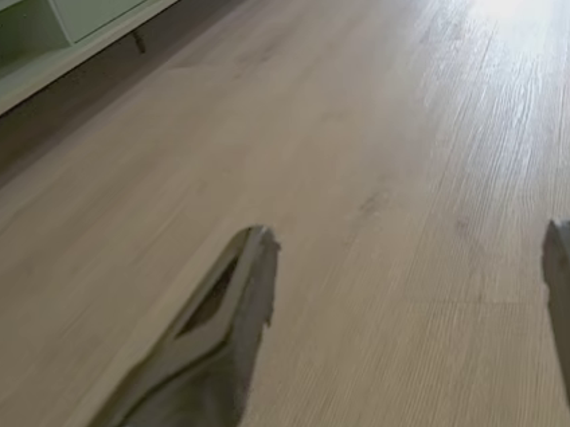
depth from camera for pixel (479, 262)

0.86 metres.

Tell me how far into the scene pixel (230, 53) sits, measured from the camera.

1.86 metres.

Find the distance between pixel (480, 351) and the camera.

0.74 metres.

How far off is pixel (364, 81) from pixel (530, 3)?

0.51 metres.

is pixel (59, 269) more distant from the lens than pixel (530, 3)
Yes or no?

No.

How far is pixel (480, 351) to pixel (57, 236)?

0.81 metres.

